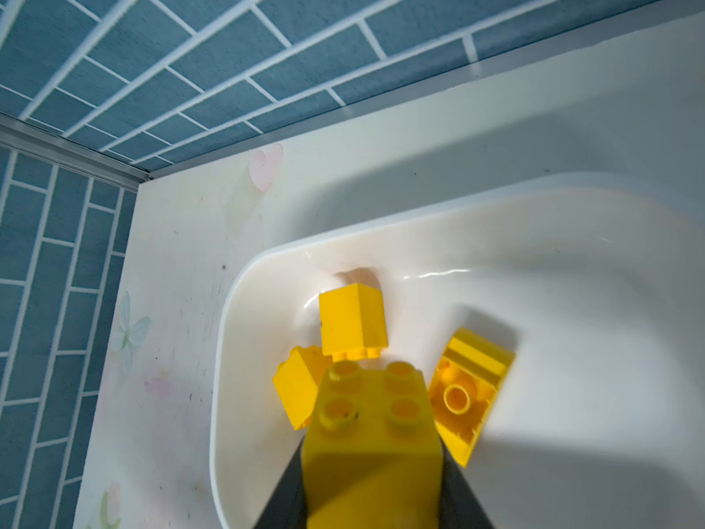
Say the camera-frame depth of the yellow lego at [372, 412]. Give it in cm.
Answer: approx. 7.5 centimetres
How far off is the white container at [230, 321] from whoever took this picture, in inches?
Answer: approx. 7.8 inches
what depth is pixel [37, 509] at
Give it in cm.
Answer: approx. 44.9 centimetres
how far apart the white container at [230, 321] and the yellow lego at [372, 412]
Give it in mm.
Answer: approx. 148 millimetres
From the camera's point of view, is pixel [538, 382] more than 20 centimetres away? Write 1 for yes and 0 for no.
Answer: 0
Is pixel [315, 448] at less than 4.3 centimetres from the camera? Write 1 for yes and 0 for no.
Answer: 0
